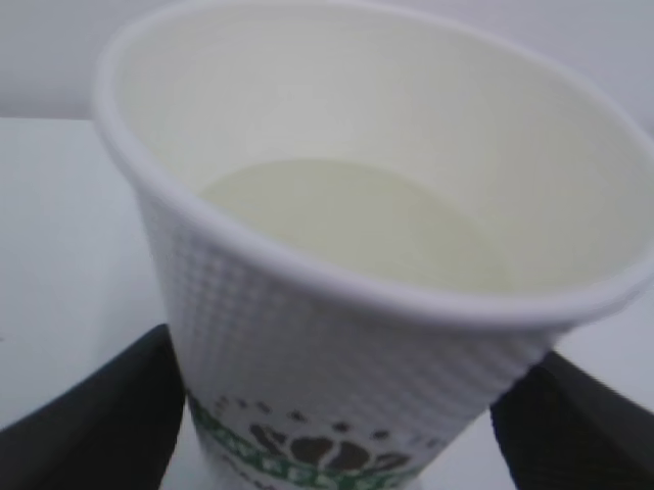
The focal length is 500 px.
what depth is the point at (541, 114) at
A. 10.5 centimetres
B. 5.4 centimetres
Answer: A. 10.5 centimetres
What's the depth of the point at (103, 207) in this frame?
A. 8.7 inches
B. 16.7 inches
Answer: A. 8.7 inches
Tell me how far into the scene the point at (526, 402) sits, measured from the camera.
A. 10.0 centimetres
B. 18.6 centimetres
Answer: A. 10.0 centimetres
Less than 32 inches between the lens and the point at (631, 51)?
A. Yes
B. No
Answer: A. Yes
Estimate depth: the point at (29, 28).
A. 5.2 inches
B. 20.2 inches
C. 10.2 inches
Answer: C. 10.2 inches
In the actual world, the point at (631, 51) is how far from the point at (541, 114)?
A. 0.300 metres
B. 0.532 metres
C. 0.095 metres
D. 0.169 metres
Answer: A. 0.300 metres
